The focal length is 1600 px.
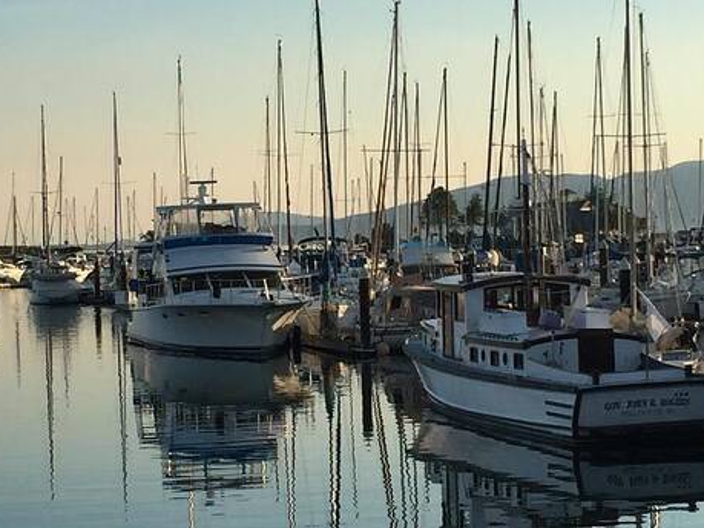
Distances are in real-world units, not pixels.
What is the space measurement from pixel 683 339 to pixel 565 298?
31.1 ft

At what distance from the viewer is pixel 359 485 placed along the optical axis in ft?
87.2

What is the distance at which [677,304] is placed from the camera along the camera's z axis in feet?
171

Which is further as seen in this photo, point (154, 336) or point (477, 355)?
point (154, 336)

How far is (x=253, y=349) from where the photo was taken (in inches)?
1957

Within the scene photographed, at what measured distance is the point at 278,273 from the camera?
51.0 metres

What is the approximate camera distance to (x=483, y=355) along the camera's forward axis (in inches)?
1250

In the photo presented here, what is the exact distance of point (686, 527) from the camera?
22311 millimetres

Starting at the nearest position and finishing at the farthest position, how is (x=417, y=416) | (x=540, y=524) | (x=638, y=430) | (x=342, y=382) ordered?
1. (x=540, y=524)
2. (x=638, y=430)
3. (x=417, y=416)
4. (x=342, y=382)

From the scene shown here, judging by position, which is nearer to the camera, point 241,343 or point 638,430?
point 638,430

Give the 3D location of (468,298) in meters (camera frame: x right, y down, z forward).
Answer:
(2.43, 0.72, 33.23)

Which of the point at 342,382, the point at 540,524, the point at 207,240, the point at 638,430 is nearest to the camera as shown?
the point at 540,524

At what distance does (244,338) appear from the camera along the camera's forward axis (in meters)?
49.7

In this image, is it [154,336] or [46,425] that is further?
[154,336]

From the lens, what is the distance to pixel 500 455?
28.5m

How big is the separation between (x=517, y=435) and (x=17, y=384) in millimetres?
19875

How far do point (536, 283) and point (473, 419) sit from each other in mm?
3089

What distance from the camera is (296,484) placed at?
1053 inches

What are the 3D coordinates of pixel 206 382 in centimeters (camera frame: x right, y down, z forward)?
(-396, 323, 4337)

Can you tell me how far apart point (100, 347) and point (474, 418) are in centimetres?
3001

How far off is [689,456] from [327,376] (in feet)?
58.9

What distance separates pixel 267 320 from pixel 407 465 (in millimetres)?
21220

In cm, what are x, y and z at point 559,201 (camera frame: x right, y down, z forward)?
(939, -282, 7231)
